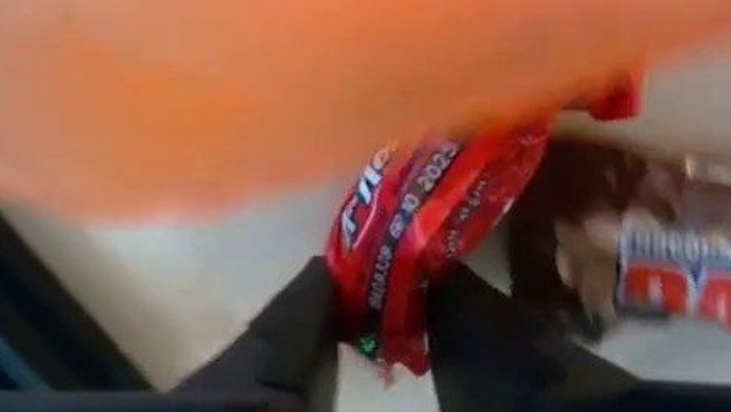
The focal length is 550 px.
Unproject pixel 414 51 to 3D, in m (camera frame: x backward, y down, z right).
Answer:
(-0.086, -0.024, 0.008)

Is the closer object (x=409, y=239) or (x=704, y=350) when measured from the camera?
(x=409, y=239)

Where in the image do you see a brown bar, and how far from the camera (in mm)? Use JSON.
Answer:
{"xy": [730, 287], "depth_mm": 83}

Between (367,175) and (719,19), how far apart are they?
5.7 cm

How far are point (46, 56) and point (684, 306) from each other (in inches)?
4.60

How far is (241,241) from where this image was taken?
0.115 m

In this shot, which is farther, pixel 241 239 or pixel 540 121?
pixel 241 239

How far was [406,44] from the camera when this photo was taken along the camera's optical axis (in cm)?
8.6

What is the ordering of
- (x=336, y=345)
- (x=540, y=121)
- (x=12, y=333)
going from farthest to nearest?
(x=12, y=333) > (x=336, y=345) > (x=540, y=121)

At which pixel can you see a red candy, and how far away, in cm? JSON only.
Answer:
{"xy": [419, 226], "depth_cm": 8.0}

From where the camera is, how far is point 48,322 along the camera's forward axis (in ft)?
0.402

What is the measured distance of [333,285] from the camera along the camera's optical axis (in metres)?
0.092

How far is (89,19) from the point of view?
95mm

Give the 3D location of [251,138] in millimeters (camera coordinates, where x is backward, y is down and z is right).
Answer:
(-102, -13, -21)

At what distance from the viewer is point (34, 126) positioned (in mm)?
106

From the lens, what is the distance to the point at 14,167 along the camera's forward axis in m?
0.111

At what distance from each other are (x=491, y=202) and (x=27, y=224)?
101 mm

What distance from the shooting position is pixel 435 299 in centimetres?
9.4

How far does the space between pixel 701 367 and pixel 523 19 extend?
8.4 centimetres
